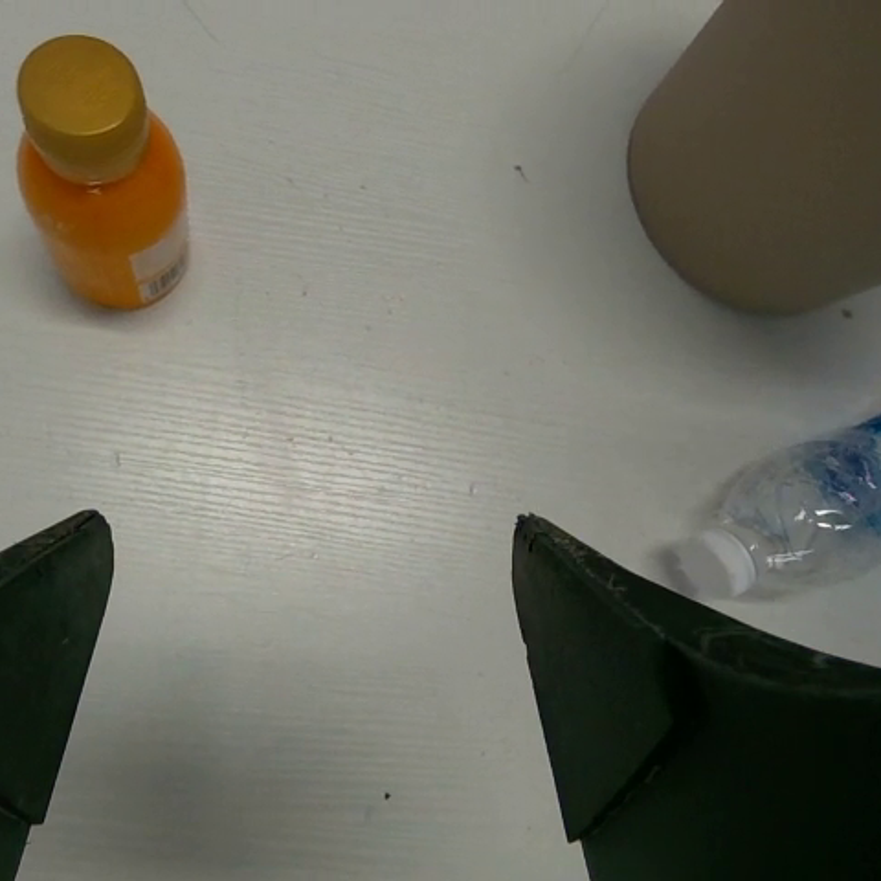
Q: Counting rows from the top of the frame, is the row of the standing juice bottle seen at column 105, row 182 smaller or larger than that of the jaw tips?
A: smaller
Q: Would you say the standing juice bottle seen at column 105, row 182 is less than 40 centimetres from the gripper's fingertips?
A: yes
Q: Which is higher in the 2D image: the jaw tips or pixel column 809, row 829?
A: the jaw tips
